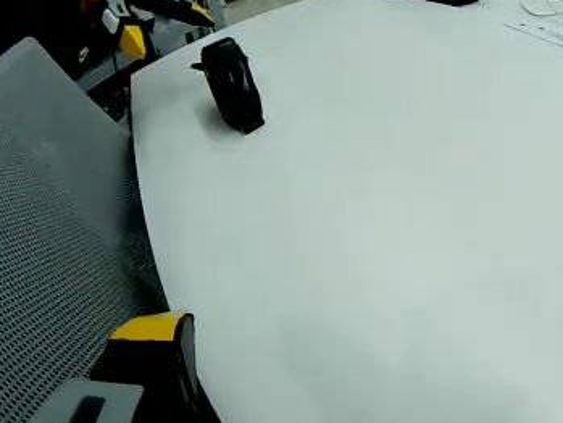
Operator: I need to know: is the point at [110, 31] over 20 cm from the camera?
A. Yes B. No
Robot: A
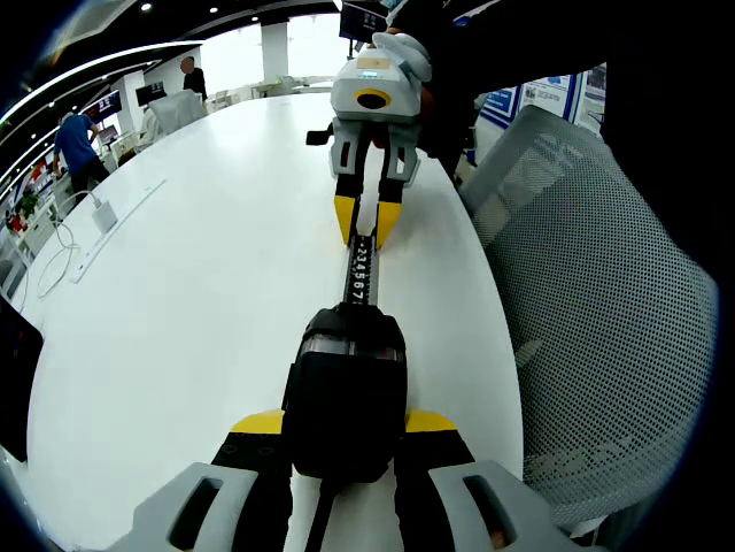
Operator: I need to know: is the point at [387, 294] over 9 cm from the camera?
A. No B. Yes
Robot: B
